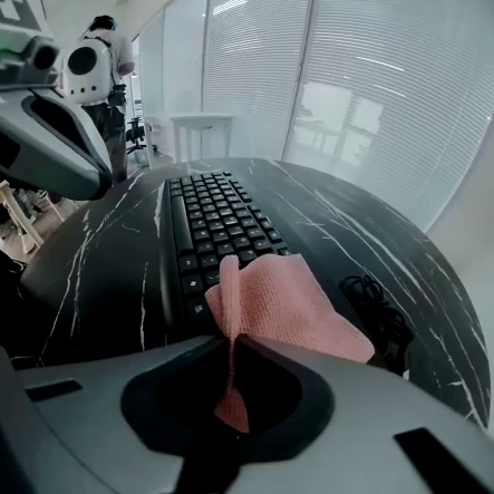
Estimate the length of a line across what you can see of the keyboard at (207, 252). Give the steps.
Actual size: about 13.3 cm
Opposite edges: (161, 262), (282, 238)
Size in the image = sqrt((282 - 161)^2 + (262 - 238)^2) = 123 px
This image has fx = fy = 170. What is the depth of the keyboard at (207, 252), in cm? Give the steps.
Depth = focal length * actual size / size in the image = 170 * 13.3 / 123 = 18.4 cm
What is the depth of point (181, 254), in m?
0.164
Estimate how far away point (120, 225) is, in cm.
20.9
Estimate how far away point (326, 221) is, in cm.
25.9
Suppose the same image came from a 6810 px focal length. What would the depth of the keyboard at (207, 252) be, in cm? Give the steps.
Depth = focal length * actual size / size in the image = 6810 * 13.3 / 123 = 736.4 cm
